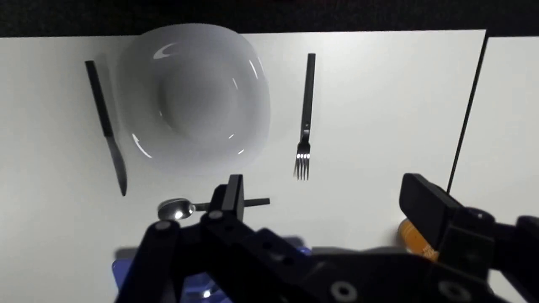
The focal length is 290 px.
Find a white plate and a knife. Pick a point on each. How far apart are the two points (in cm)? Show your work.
White plate: pixel (193, 104), depth ≈ 44.2 cm
Knife: pixel (118, 163), depth ≈ 47.8 cm
Difference across the image ≈ 16.2 cm
Depth difference = 47.8 - 44.2 = 3.6 cm
Straight-line distance = sqrt(difference across the image^2 + depth difference^2) = sqrt(16.2^2 + 3.6^2) = 16.6 cm
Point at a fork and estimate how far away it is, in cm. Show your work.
Location: (304, 146)
Edge pixels: (301, 179), (309, 53)
Apparent span = sqrt((309 - 301)^2 + (179 - 53)^2) = 126 px
True span ≈ 20.2 cm
Distance = focal length * true span / apparent span = 290 * 20.2 / 126 = 46.5 cm
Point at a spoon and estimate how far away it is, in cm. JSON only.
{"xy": [177, 208], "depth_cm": 49.4}
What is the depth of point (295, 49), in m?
0.418
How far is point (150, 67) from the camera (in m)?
0.413
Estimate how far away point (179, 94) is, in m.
0.437
